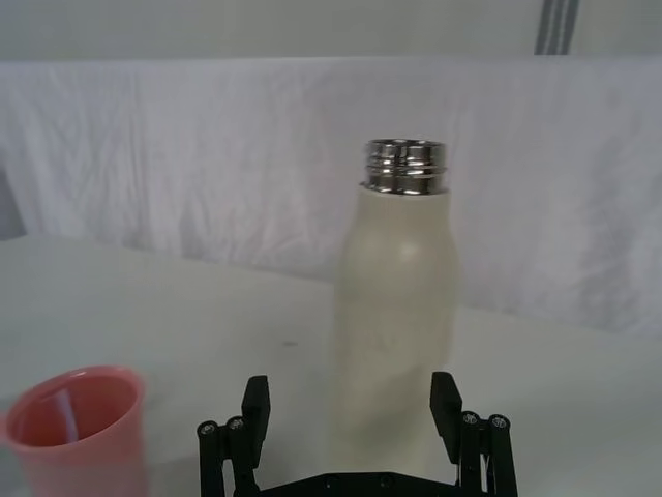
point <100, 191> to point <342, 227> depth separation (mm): 135
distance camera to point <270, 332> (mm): 466
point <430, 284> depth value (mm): 193
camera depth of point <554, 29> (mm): 626
